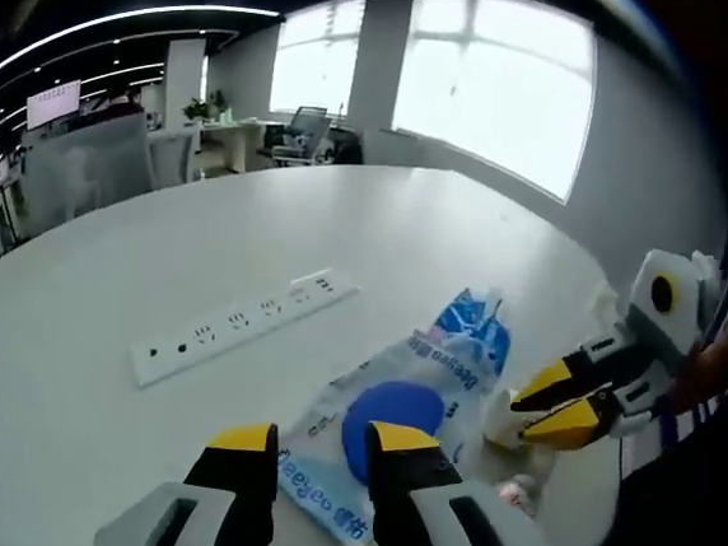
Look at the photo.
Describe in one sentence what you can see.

A white table in an office holds a white power strip and a crumpled blue-and-white packet with a blue round piece on it, with yellow-tipped gripper jaws at the bottom and another yellow-tipped gripper at the right.

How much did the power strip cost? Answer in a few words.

Can't tell from the photo.

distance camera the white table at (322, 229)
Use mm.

around 471 millimeters

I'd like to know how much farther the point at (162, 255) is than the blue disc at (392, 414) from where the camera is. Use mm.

around 129 millimeters

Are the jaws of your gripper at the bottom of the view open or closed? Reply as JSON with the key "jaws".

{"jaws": "open"}

